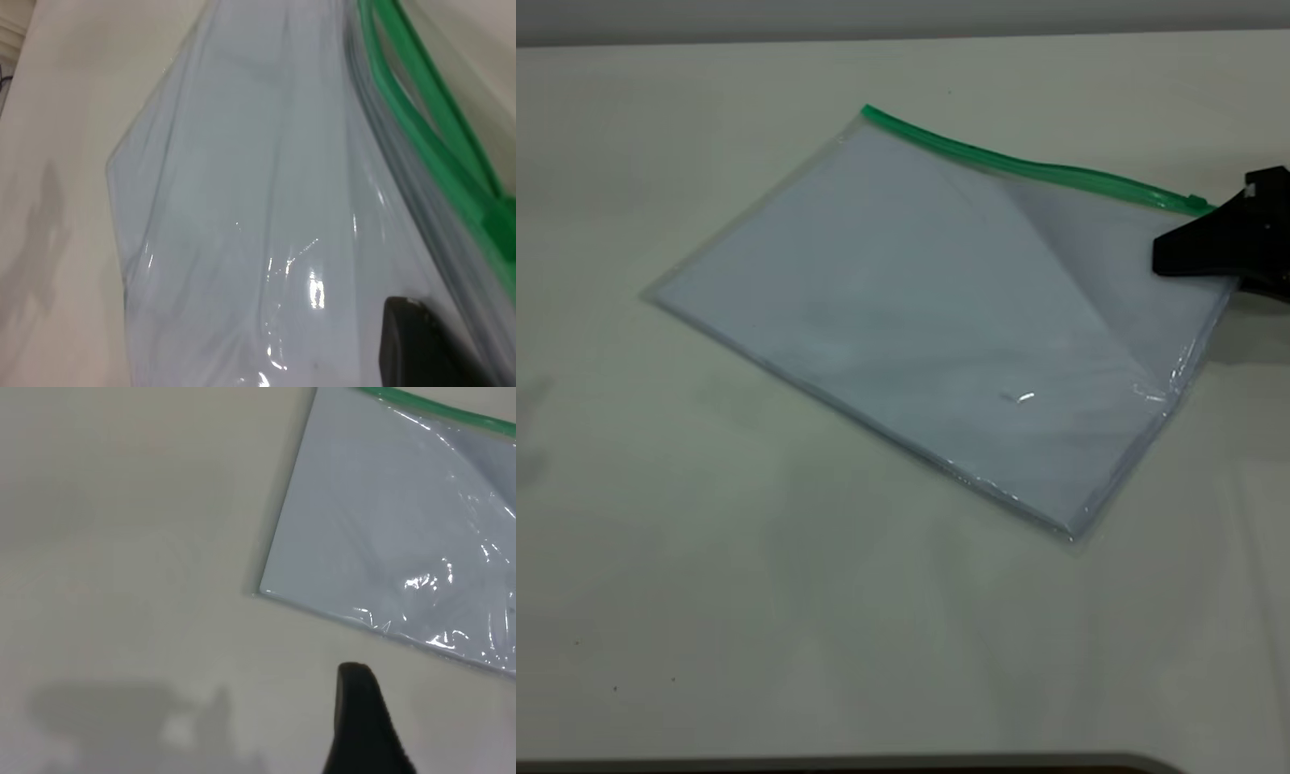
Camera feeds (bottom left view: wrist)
<question>Determine the distance from the bag at (396, 525) to the surface at (137, 558). [cm]</question>
<answer>around 22.4cm</answer>
<question>How far from the camera would you say the bag at (396, 525) is (cm)?</question>
<answer>around 43.8cm</answer>
<question>The surface at (146, 715) and the surface at (345, 495): which is further from the camera?</question>
<answer>the surface at (345, 495)</answer>
<question>Find the depth of the surface at (137, 558). [cm]</question>
<answer>around 38.6cm</answer>
<question>Work out how far the surface at (34, 533) is from the camera's viewpoint. [cm]</question>
<answer>around 37.3cm</answer>
<question>Which would the camera see as farther away: the surface at (29, 681) or the surface at (374, 596)?</question>
<answer>the surface at (374, 596)</answer>
<question>Camera distance of the surface at (265, 672) (cm)?</question>
<answer>around 39.0cm</answer>
<question>What's the length of the vector from the surface at (374, 596) to the surface at (29, 681) (cm)?</question>
<answer>around 27.5cm</answer>
